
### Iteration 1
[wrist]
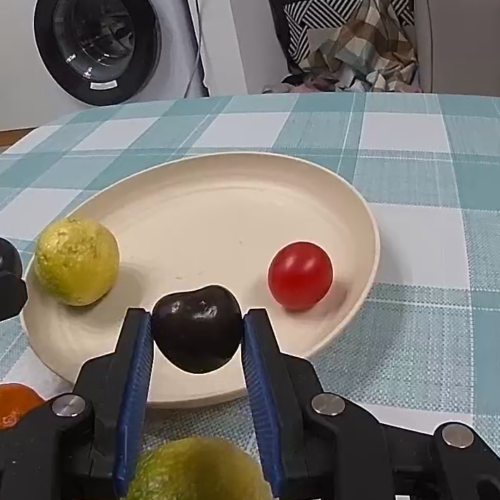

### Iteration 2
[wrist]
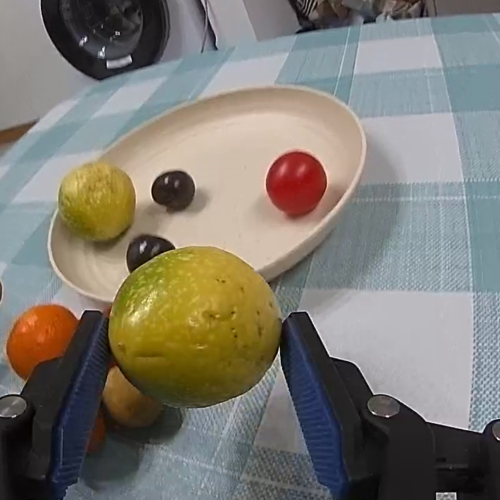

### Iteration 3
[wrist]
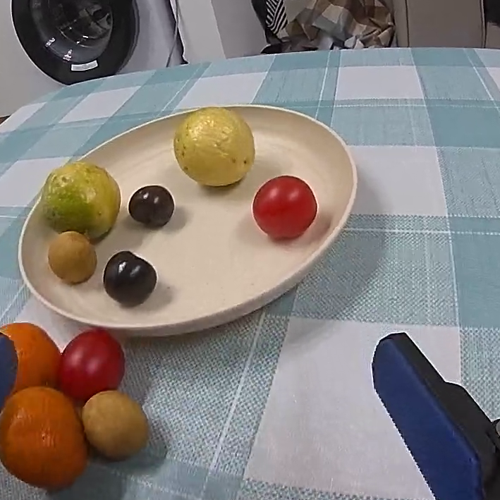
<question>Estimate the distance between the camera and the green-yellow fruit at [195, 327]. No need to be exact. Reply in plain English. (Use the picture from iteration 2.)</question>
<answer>Relative to the camera, the green-yellow fruit at [195, 327] sits at a depth of 10 centimetres.</answer>
